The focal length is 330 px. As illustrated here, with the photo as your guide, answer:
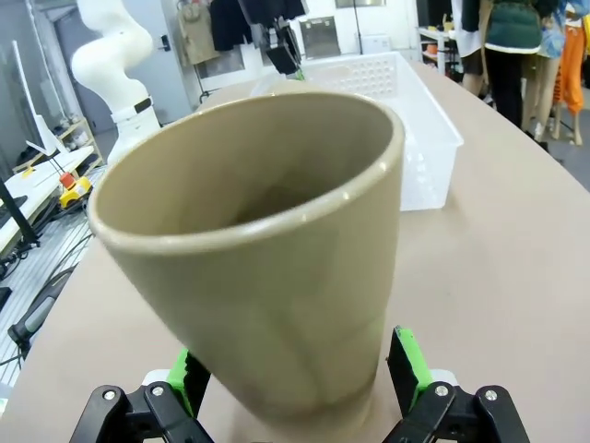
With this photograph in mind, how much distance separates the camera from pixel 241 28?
3.243m

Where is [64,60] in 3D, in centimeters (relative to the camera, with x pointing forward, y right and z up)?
(338.9, -317.9, 239.1)

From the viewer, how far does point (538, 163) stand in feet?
1.068

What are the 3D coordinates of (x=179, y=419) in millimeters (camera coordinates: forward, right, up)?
(78, -32, -51)

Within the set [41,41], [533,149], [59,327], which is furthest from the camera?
[41,41]

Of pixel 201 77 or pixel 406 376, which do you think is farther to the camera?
pixel 201 77

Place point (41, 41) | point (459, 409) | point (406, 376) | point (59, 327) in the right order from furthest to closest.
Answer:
point (41, 41), point (59, 327), point (406, 376), point (459, 409)

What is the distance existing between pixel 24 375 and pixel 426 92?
0.486 meters

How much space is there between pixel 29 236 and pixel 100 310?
1.434 ft

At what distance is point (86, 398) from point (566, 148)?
292.3cm

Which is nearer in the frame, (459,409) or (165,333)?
(459,409)

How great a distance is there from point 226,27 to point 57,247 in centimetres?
342.7

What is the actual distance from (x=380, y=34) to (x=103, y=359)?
4141 millimetres

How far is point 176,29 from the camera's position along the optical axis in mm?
3149

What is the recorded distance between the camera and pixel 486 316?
199mm

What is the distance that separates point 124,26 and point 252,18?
503mm

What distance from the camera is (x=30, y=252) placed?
66.8 centimetres

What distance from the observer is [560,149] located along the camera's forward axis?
1912 mm

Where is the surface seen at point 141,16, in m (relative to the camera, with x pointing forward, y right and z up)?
(2.924, -1.733, 2.447)

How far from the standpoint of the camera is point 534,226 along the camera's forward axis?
0.251 m

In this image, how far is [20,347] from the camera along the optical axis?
39.5 cm

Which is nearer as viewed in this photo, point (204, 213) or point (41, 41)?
point (204, 213)

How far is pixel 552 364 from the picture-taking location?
15.7 cm
